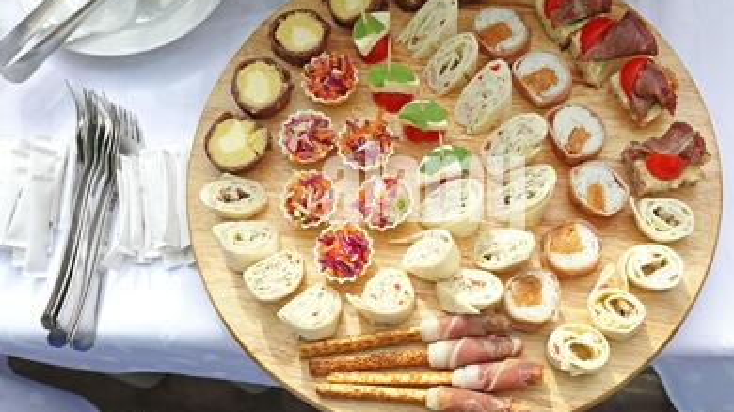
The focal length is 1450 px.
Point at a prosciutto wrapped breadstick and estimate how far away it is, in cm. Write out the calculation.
Location: (454, 377)
Opposite edges: (328, 380), (541, 375)
Size in pixels = sqrt((541 - 328)**2 + (380 - 375)**2) = 213 px
True size ~ 16.6 cm
Distance from the camera = focal length * true size / size in pixels = 1450 * 16.6 / 213 = 113.0 cm
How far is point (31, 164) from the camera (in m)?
1.238
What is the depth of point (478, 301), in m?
1.157
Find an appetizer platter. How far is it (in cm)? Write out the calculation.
Location: (456, 194)
Opposite edges: (189, 209), (719, 183)
Size in pixels = sqrt((719 - 189)**2 + (209 - 183)**2) = 531 px
True size ~ 44.0 cm
Distance from the camera = focal length * true size / size in pixels = 1450 * 44.0 / 531 = 120.2 cm
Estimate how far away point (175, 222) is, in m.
1.224
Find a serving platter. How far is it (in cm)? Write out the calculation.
Location: (561, 209)
Opposite edges: (189, 221), (719, 224)
Size in pixels = sqrt((719 - 189)**2 + (224 - 221)**2) = 530 px
True size ~ 42.9 cm
Distance from the camera = focal length * true size / size in pixels = 1450 * 42.9 / 530 = 117.4 cm
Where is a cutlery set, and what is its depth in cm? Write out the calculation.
Location: (89, 217)
Opposite edges: (68, 343), (108, 100)
Size in pixels = sqrt((108 - 68)**2 + (343 - 100)**2) = 246 px
True size ~ 20.6 cm
Distance from the camera = focal length * true size / size in pixels = 1450 * 20.6 / 246 = 121.4 cm
